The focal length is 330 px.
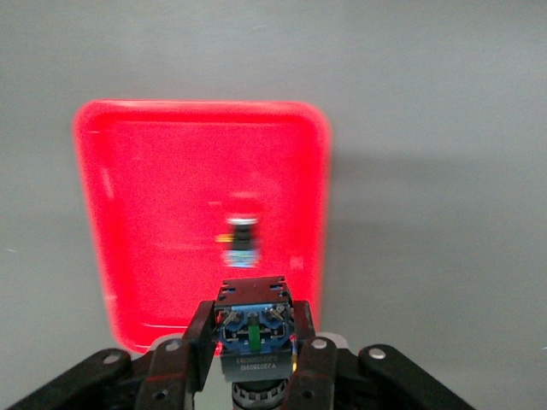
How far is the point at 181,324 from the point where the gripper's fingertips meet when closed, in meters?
0.340

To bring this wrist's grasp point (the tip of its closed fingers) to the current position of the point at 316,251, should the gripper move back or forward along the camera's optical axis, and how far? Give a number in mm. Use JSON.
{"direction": "forward", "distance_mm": 240}

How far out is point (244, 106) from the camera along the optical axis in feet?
1.129

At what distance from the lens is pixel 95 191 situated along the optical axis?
37.1cm

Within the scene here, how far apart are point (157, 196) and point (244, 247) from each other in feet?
0.395

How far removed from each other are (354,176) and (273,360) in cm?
28.2

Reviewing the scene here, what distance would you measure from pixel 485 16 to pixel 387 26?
0.314 ft

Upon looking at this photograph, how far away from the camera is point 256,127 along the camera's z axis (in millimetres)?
366

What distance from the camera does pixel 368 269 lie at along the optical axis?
0.431 m

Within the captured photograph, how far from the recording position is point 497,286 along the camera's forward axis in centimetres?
43.9

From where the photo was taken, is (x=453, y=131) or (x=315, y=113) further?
(x=453, y=131)

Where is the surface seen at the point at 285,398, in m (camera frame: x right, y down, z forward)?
(0.002, 0.049, 0.084)

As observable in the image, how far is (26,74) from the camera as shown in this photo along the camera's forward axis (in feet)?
1.143

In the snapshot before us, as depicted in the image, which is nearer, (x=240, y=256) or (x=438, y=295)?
(x=240, y=256)

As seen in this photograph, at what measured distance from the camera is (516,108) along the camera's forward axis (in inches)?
14.04

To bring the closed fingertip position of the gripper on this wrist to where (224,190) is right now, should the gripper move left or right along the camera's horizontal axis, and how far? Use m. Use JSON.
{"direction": "left", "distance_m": 0.051}

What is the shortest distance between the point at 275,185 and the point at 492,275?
31.1 centimetres

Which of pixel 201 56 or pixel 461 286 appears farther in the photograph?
pixel 461 286

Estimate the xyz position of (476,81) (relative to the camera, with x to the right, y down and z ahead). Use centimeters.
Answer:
(21.2, -13.5, 34.7)

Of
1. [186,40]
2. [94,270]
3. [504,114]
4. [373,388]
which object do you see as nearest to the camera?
[373,388]

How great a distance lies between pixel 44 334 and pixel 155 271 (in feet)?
0.683

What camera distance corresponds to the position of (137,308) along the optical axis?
1.476 feet

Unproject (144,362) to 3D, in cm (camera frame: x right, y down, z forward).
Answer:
(-4.6, 5.4, 11.5)

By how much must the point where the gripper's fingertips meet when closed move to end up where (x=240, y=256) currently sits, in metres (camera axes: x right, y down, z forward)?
(-0.032, -0.006, 0.227)

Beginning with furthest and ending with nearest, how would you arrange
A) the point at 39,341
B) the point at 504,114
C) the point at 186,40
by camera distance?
1. the point at 39,341
2. the point at 504,114
3. the point at 186,40

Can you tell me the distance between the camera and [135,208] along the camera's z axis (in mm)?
402

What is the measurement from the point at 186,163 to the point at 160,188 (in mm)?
46
